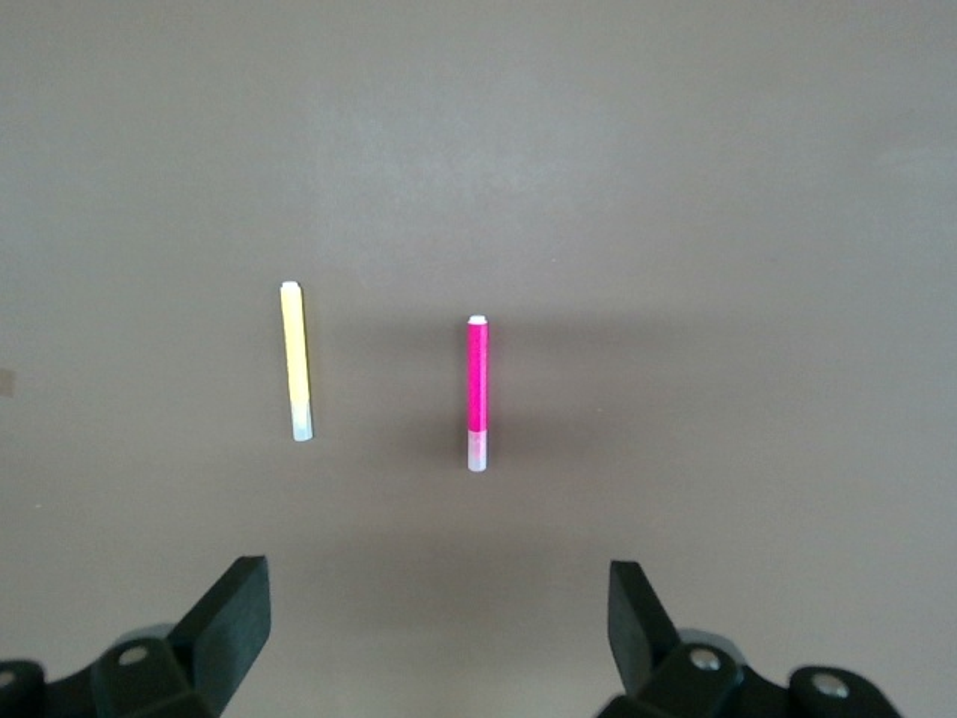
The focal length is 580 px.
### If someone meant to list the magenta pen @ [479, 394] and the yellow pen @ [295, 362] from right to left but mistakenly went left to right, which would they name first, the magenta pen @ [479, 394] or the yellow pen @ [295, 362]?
the yellow pen

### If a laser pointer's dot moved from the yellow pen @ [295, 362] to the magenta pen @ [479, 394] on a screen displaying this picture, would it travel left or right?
right

